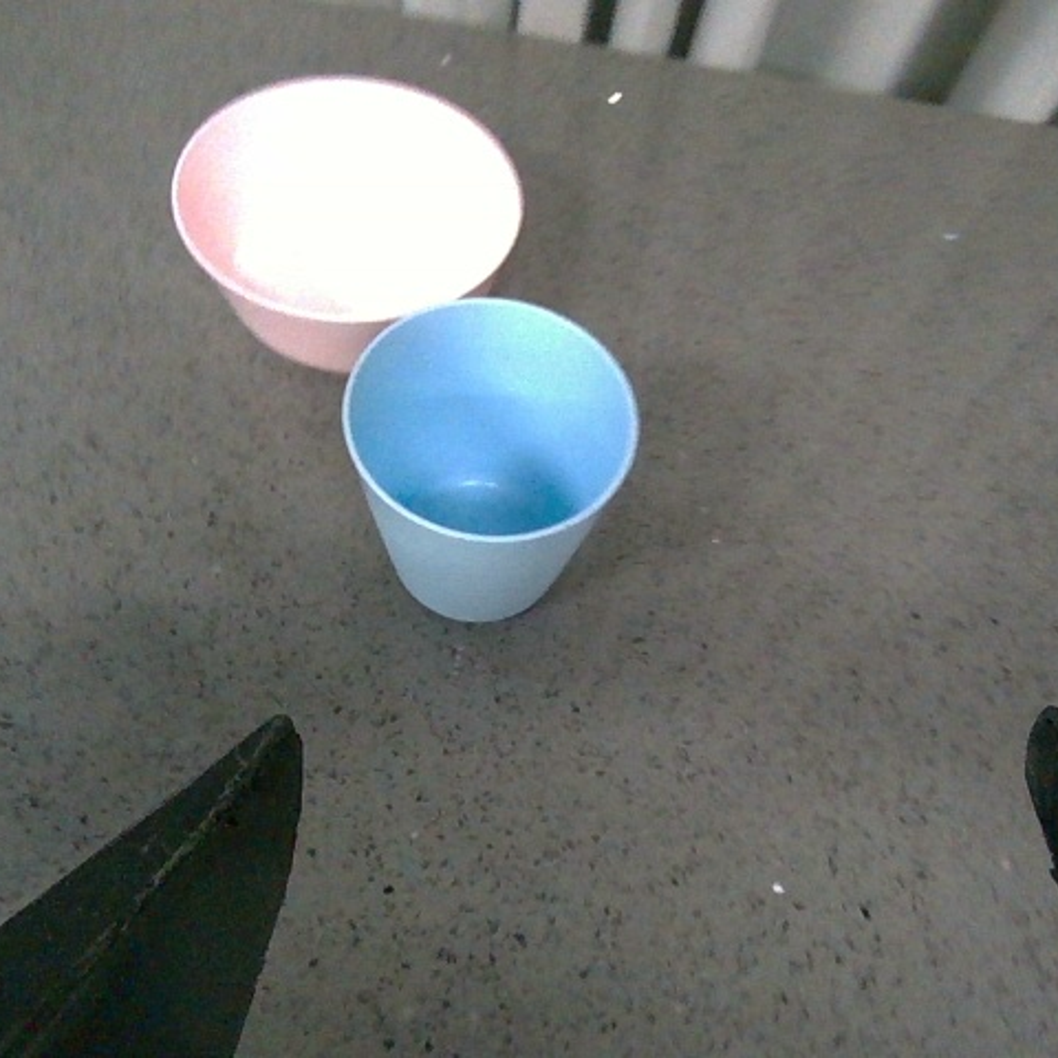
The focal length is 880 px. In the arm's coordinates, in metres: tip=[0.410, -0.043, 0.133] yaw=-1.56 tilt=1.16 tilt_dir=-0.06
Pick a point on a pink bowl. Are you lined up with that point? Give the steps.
Pink bowl: at (347, 210)
Where the gripper would land, going straight down: (513, 992)
Gap right in the image ≈ -0.088 m
Gap up in the image ≈ 0.277 m
Image right, in the arm's axes = (cos(yaw), sin(yaw)) = (cos(-1.56), sin(-1.56)) = (0.011, -1.000)
Image up, in the arm's axes = (-sin(yaw), cos(yaw)) = (1.000, 0.011)
Move = gap right × image right + gap up × image up = -0.088 × (0.011, -1.000) + 0.277 × (1.000, 0.011) = (0.276, 0.091) m
New position = tip + move = (0.410, -0.043) + (0.276, 0.091) = (0.686, 0.048) m
Distance to move = √(0.276² + 0.091²) = 0.291 m
Lined up (within 0.02 m)? 0.291 ≥ 0.02, so no
